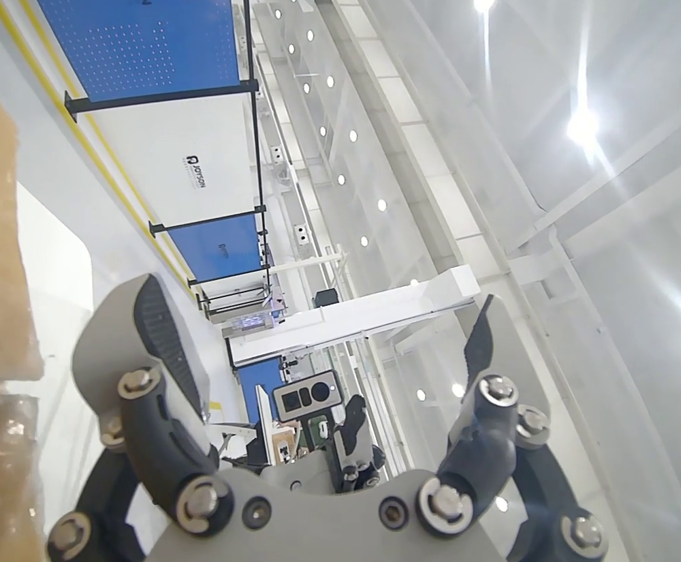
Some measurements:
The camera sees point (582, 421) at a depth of 663cm.
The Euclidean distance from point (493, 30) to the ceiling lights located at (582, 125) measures 299cm.
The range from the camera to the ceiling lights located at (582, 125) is 599cm.
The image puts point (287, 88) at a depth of 1025cm.
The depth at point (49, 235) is 41cm.
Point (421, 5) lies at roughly 795cm from the camera.
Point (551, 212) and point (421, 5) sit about 609cm from each other.
